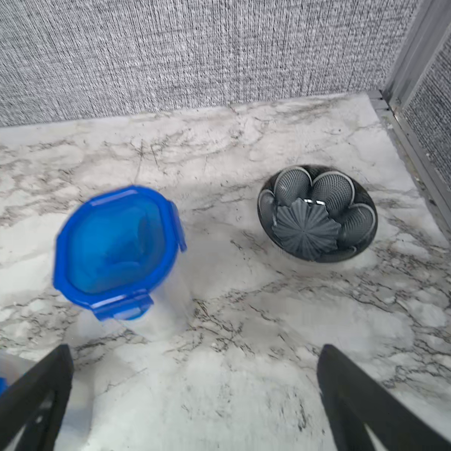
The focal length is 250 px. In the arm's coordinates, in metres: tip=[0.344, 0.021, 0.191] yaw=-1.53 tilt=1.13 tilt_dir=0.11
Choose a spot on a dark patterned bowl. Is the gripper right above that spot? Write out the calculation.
Dark patterned bowl: pixel (316, 212)
Going straight down, the gripper lands at: (222, 401)
Offset right in the image: about 0.122 m
Offset up in the image: about 0.173 m
Image right, in the arm's axes = (cos(yaw), sin(yaw)) = (cos(-1.53), sin(-1.53)) = (0.041, -0.999)
Image up, in the arm's axes = (-sin(yaw), cos(yaw)) = (0.999, 0.041)
Move = offset right * image right + offset up * image up = 0.122 * (0.041, -0.999) + 0.173 * (0.999, 0.041) = (0.178, -0.115) m
New position = tip + move = (0.344, 0.021) + (0.178, -0.115) = (0.522, -0.094) m
Length of the move = sqrt(0.178^2 + (-0.115)^2) = 0.212 m
Lined up (within 0.02 m)? 0.212 >= 0.02, so no
